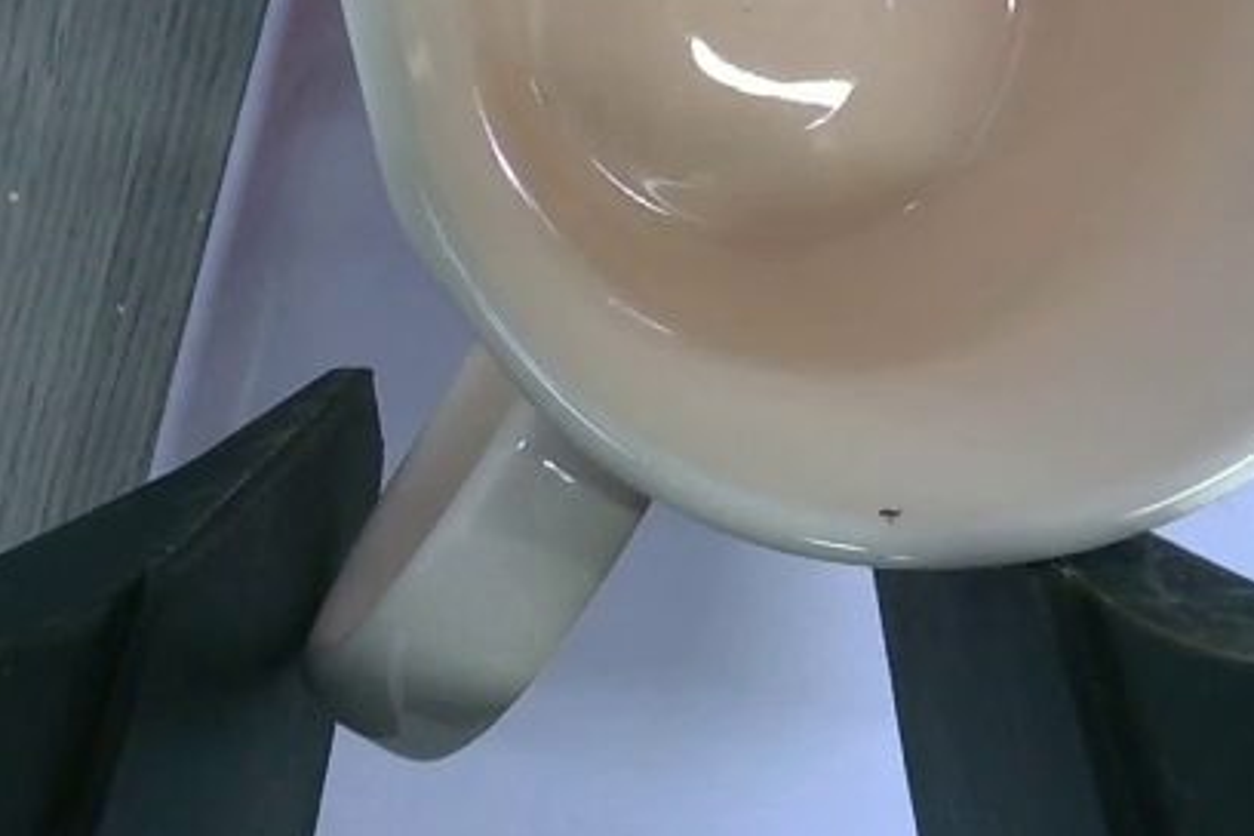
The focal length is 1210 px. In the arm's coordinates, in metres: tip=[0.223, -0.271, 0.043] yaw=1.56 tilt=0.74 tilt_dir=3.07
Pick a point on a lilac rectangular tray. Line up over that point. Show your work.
Lilac rectangular tray: pixel (683, 819)
Going straight down, the gripper lands at: (615, 399)
Offset right in the picture ≈ 0.012 m
Offset up in the picture ≈ -0.077 m
Picture right, in the arm's axes = (cos(yaw), sin(yaw)) = (cos(1.56), sin(1.56)) = (0.011, 1.000)
Picture up, in the arm's axes = (-sin(yaw), cos(yaw)) = (-1.000, 0.011)
Move = offset right · picture right + offset up · picture up = 0.012 · (0.011, 1.000) + (-0.077) · (-1.000, 0.011) = (0.077, 0.011) m
Goal = tip + move = (0.223, -0.271) + (0.077, 0.011) = (0.300, -0.260) m
Length of the move = √(0.077² + 0.011²) = 0.078 m
Lined up before moving (within 0.02 m)? 0.078 ≥ 0.02, so no
